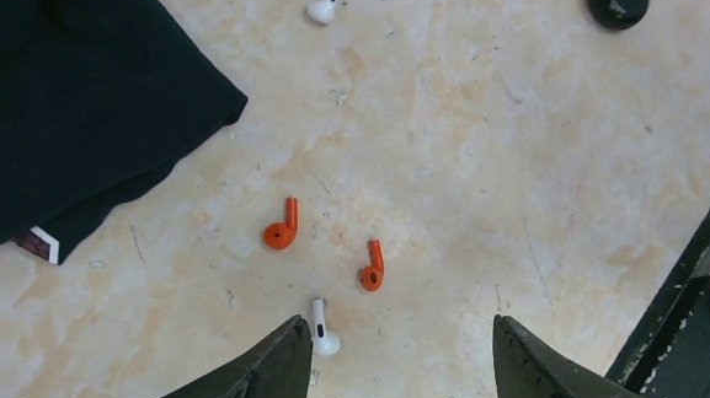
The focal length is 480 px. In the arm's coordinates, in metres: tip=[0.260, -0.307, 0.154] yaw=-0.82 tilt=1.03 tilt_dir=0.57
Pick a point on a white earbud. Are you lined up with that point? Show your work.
White earbud: at (321, 9)
Where the gripper would land if lowered straight down: (336, 329)
Gap right in the image ~ -0.014 m
Gap up in the image ~ 0.193 m
Image right, in the arm's axes = (cos(yaw), sin(yaw)) = (cos(-0.82), sin(-0.82)) = (0.682, -0.731)
Image up, in the arm's axes = (-sin(yaw), cos(yaw)) = (0.731, 0.682)
Move = gap right * image right + gap up * image up = -0.014 * (0.682, -0.731) + 0.193 * (0.731, 0.682) = (0.132, 0.142) m
New position = tip + move = (0.260, -0.307) + (0.132, 0.142) = (0.392, -0.165) m
Length of the move = sqrt(0.132**2 + 0.142**2) = 0.194 m
Lined up (within 0.02 m)? 0.194 >= 0.02, so no
